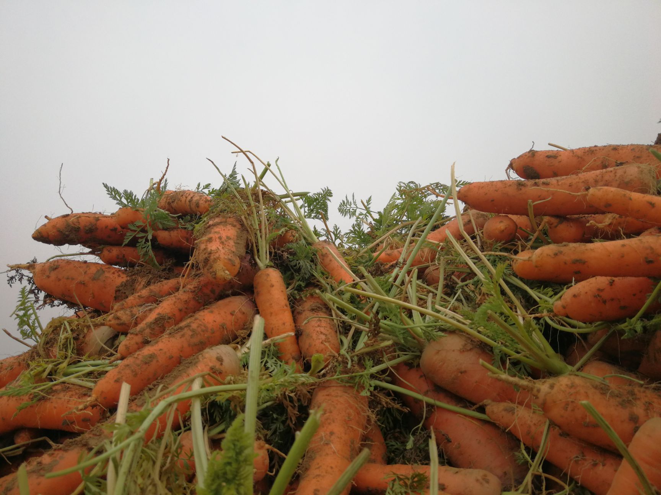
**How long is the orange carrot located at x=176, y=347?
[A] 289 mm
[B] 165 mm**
[B] 165 mm

